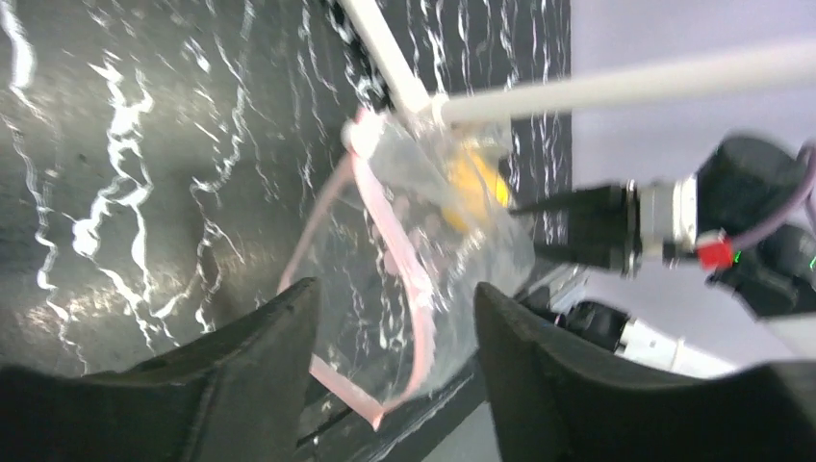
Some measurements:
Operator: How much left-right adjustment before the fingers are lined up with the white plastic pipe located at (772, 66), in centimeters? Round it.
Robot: 22cm right
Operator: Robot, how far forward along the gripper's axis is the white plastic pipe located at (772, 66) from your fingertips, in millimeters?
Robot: 143mm
